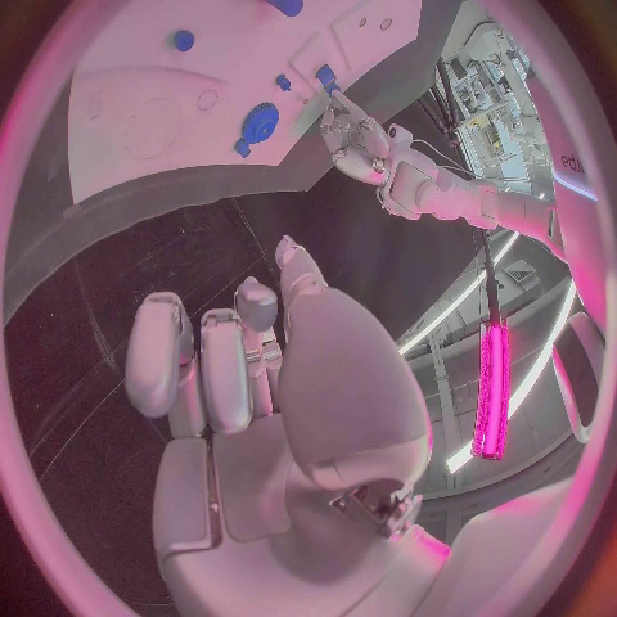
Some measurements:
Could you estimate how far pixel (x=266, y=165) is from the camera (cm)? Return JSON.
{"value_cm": 37.7}
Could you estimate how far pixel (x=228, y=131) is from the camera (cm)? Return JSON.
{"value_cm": 19.3}
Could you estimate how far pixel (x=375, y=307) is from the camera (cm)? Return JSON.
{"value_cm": 123.7}
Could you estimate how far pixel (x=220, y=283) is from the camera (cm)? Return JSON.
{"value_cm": 91.7}
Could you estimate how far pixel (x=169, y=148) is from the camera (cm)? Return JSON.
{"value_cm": 14.3}
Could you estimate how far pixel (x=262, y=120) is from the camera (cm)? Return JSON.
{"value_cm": 19.8}
